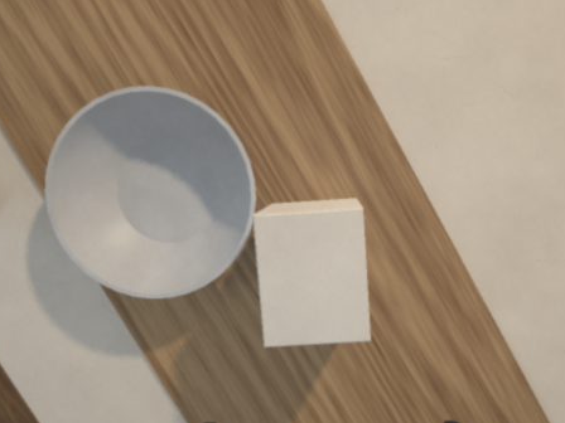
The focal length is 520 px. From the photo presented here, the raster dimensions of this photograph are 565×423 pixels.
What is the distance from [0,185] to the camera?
0.388 m

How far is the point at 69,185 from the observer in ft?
1.156

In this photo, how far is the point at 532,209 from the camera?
13.79 inches

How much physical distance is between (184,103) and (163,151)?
47 millimetres

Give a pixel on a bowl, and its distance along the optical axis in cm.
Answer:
(150, 191), 37.0 cm

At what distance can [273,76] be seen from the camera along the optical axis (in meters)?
0.359

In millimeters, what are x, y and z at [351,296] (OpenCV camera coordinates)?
(38, 46, 276)

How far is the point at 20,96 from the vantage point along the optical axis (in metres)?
0.378

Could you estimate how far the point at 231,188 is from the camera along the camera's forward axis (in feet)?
1.167

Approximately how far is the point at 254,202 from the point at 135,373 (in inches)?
6.62

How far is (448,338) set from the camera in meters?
0.361

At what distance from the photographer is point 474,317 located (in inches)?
14.10

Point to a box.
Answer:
(312,272)

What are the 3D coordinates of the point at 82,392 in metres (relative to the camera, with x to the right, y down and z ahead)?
(-0.149, 0.136, 0.396)
